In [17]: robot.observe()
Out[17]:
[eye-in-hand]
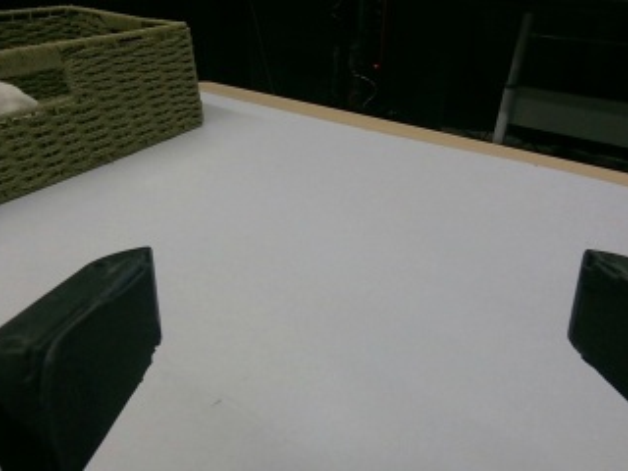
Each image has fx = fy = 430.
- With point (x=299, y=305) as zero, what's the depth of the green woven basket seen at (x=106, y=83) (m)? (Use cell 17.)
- 0.155m
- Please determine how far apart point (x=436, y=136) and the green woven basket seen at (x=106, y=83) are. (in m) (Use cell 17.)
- 0.396m
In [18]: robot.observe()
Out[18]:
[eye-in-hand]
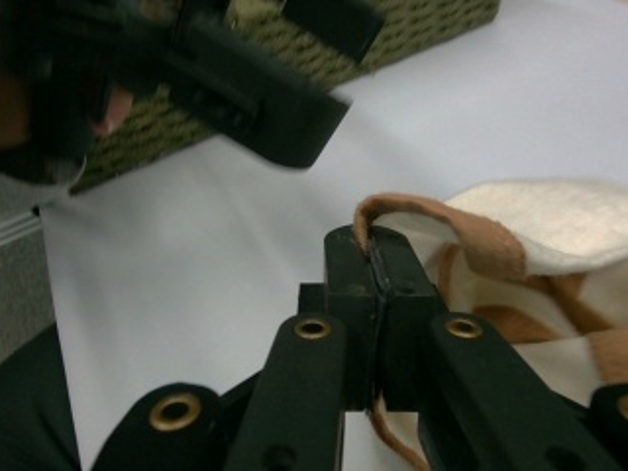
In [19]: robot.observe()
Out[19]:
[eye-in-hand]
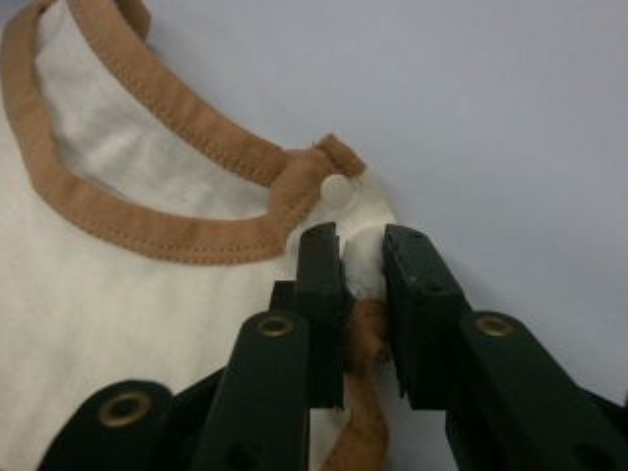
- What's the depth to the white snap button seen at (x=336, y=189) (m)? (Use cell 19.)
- 0.095m
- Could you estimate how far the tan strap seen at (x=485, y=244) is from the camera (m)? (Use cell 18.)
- 0.097m
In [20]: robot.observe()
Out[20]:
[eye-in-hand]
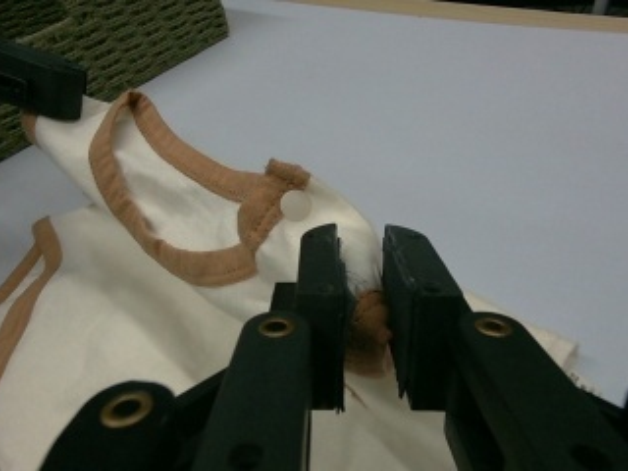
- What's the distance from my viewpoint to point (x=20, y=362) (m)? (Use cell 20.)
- 0.210m
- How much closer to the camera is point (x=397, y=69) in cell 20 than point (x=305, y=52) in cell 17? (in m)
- 1.315m
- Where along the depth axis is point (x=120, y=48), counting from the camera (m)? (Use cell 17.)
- 0.433m
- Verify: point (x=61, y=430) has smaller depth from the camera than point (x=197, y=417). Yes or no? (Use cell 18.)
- no
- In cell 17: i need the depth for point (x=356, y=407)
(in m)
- 0.217m
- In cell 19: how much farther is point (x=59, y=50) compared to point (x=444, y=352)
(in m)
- 0.023m
